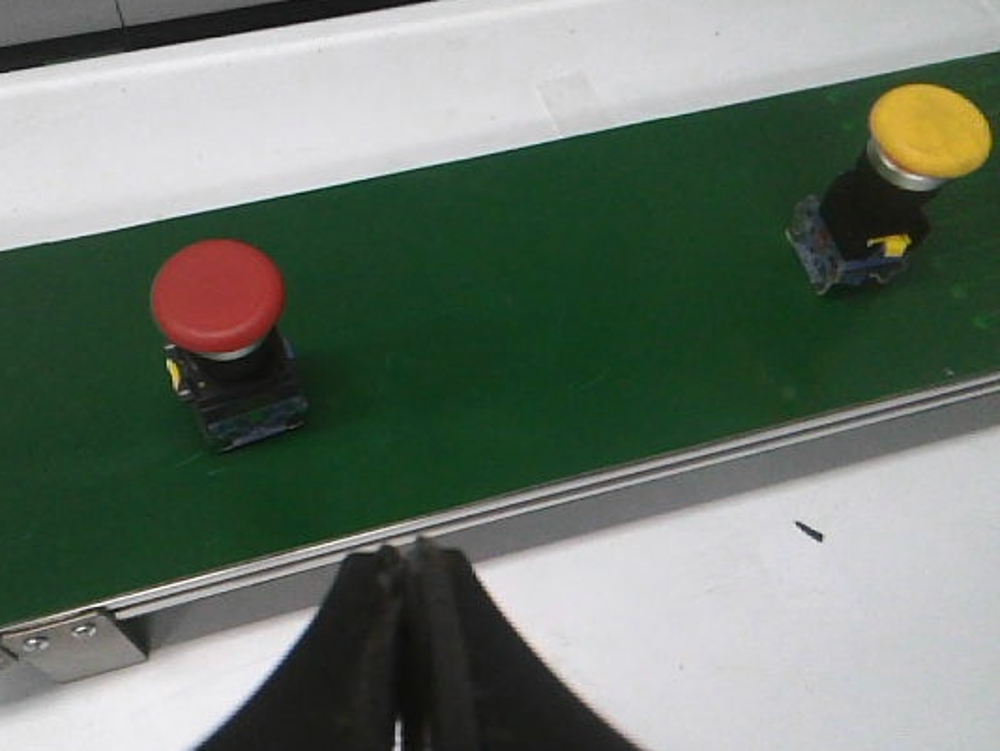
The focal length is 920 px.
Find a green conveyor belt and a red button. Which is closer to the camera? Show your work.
Green conveyor belt: at (536, 315), depth: about 34.9 cm
Red button: at (220, 291), depth: about 25.7 cm
Depths: 25.7 < 34.9
Closer to the camera: red button
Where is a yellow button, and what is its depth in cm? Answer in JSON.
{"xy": [927, 128], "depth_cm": 29.7}
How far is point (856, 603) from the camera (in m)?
0.371
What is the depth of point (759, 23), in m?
0.525
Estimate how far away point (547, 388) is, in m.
0.334
